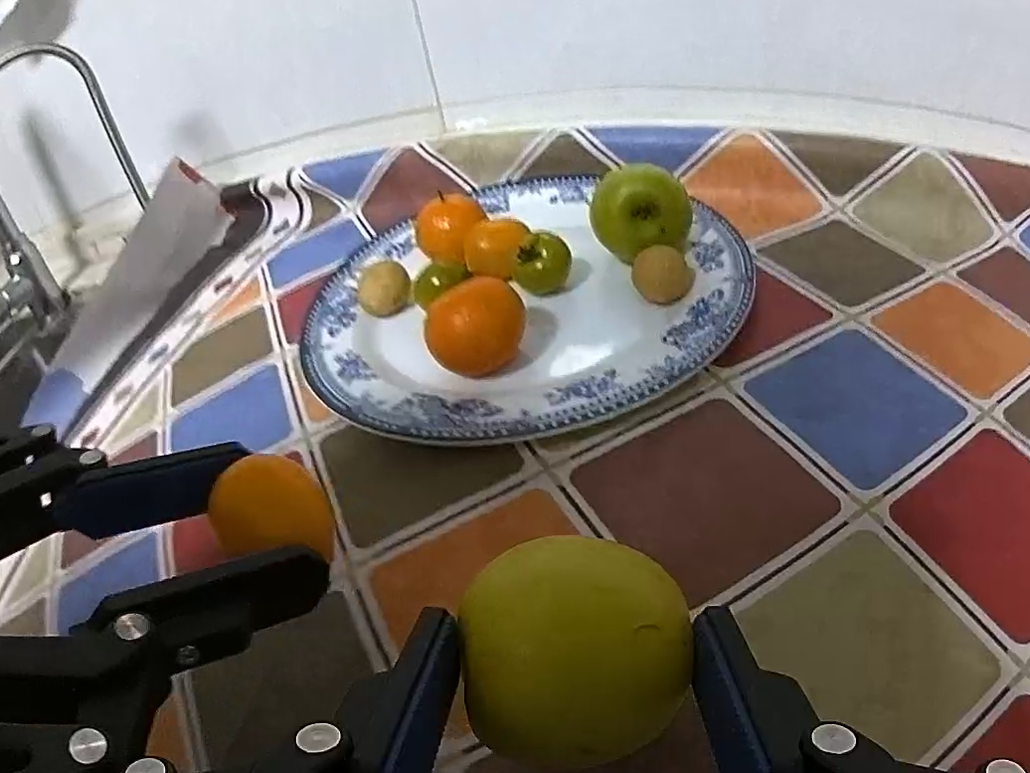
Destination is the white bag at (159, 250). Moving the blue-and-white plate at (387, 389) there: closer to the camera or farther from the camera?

Farther

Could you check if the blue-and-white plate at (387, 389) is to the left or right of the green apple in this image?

Left

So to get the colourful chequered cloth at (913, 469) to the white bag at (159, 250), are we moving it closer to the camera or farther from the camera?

Farther

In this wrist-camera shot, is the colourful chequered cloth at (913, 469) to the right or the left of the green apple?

Right

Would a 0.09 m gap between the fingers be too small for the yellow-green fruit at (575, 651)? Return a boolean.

False

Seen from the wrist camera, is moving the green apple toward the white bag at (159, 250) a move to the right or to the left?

Left

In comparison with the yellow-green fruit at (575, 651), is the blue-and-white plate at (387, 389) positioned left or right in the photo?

Left

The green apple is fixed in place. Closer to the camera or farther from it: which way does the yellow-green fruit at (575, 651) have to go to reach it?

Farther

